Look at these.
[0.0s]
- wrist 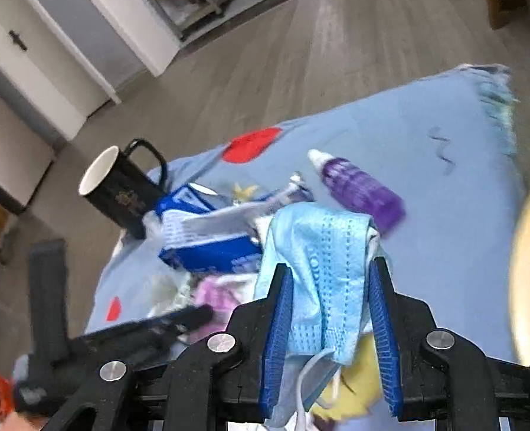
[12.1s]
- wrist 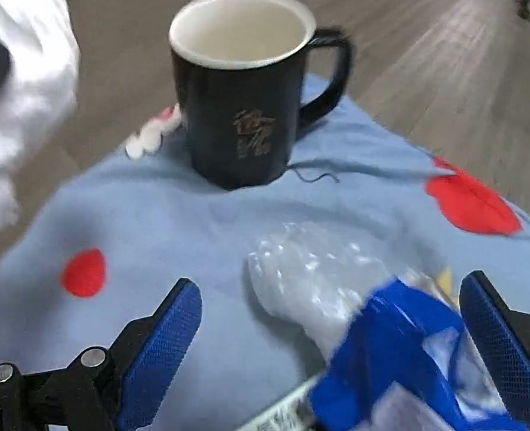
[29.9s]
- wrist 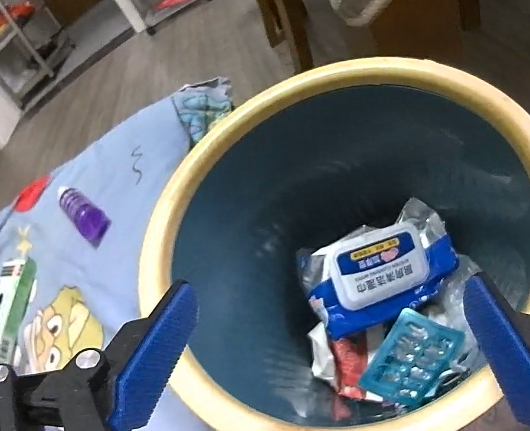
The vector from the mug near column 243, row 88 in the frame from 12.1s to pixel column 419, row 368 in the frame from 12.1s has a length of 15.1 centimetres.
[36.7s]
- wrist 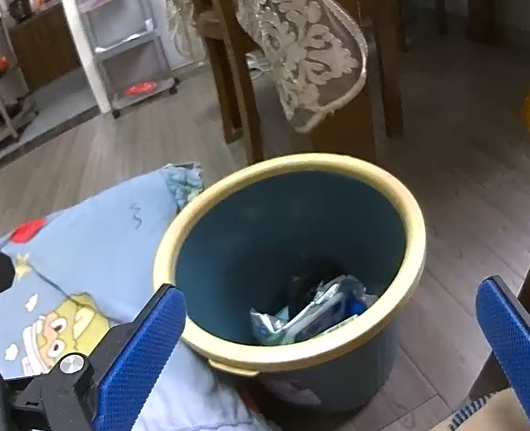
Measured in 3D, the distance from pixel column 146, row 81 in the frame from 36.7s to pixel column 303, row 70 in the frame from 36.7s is 153.4 centimetres.
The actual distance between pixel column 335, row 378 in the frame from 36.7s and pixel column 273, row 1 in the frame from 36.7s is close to 38.1 centimetres.
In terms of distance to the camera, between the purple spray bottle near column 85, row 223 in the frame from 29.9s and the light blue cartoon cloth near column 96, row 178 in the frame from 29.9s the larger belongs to the light blue cartoon cloth.
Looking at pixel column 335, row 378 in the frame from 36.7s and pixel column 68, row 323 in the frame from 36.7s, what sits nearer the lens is pixel column 335, row 378 in the frame from 36.7s.
